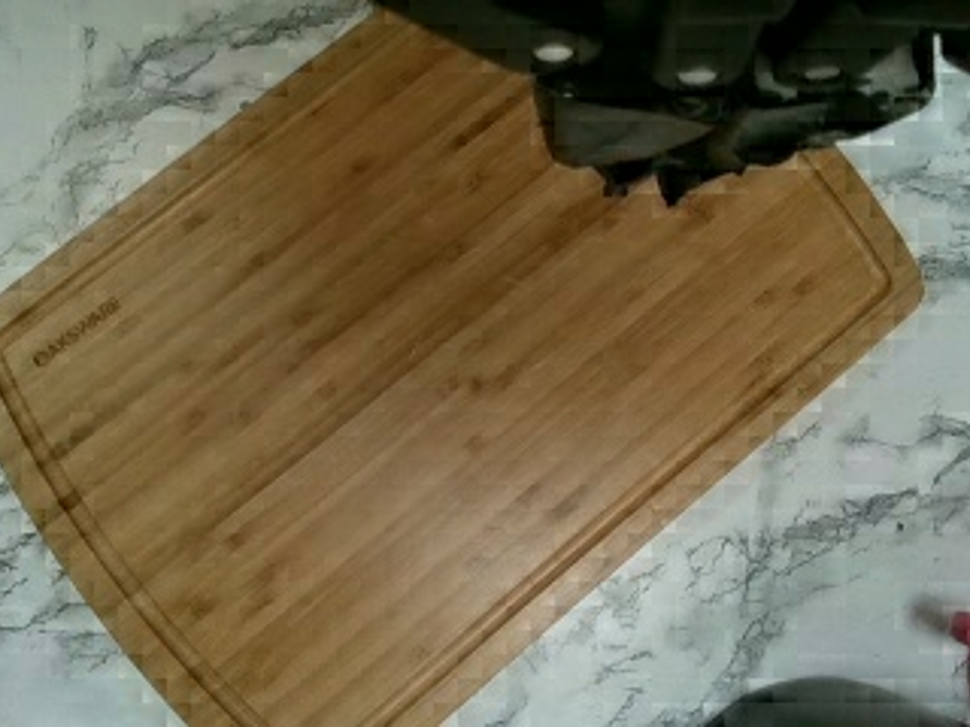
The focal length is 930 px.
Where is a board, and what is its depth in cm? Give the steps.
Pixel: (434, 410)
Edges: (244, 111), (618, 568)
Span in pixels = √((618 − 244)² + (568 − 111)²) = 591 px
Real span ≈ 29.6 cm
Distance from the camera = focal length × real span / span in pixels = 930 × 29.6 / 591 = 46.6 cm
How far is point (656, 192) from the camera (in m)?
0.472
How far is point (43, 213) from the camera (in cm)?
49.0
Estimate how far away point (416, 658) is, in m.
0.436
